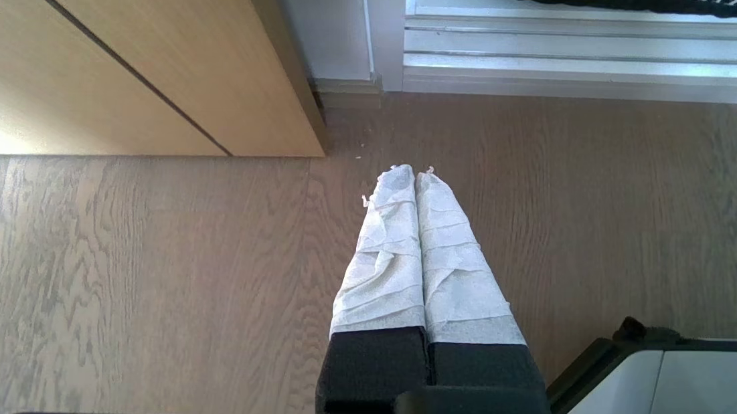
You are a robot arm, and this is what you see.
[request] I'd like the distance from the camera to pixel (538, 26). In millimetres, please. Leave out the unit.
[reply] 669
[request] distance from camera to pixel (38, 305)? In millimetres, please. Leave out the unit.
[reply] 682
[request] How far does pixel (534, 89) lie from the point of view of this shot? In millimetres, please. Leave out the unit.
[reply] 702
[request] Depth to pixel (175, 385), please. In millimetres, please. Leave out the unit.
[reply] 662
